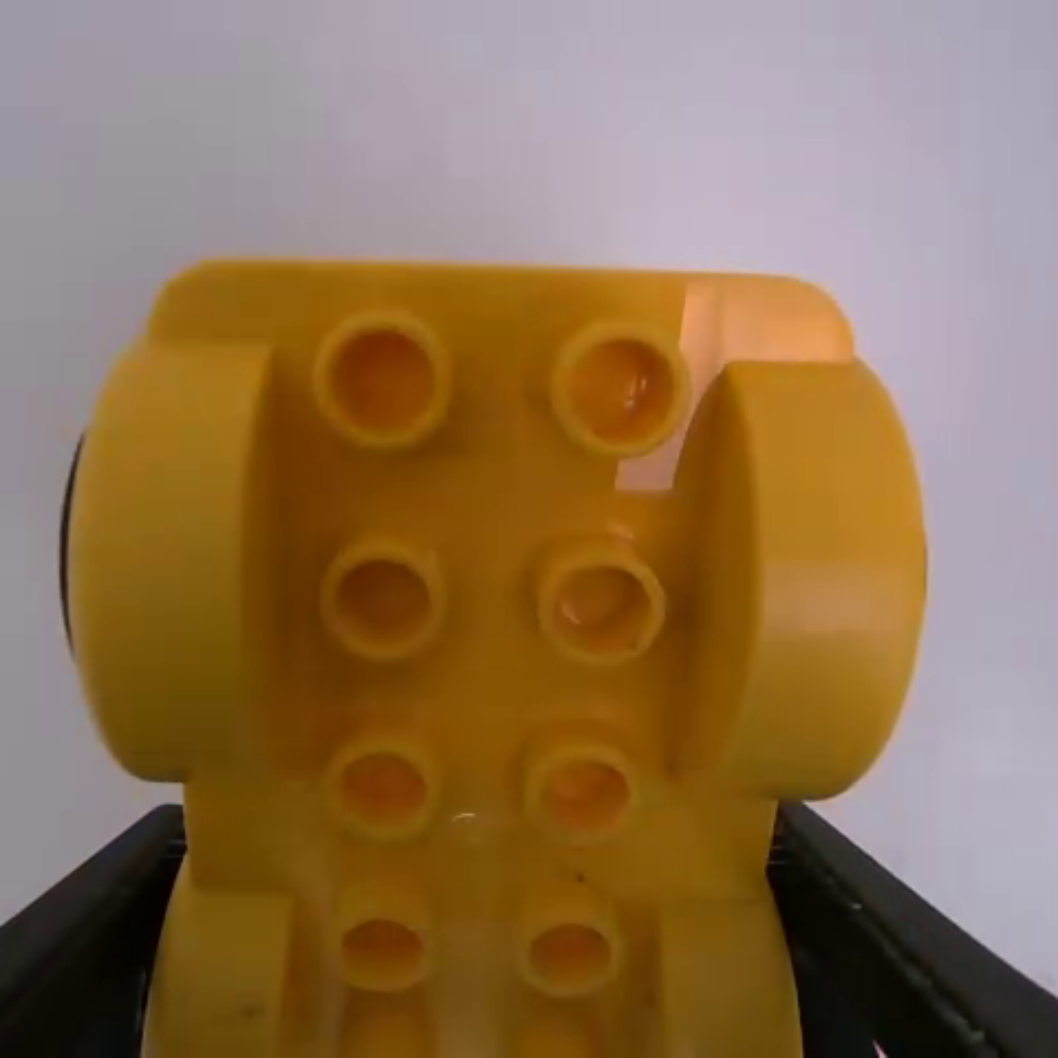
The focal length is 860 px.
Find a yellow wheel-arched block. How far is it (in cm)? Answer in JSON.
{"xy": [470, 532], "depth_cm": 6.8}
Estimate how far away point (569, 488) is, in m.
0.067
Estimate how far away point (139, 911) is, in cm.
7.5
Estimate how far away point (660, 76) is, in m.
0.137
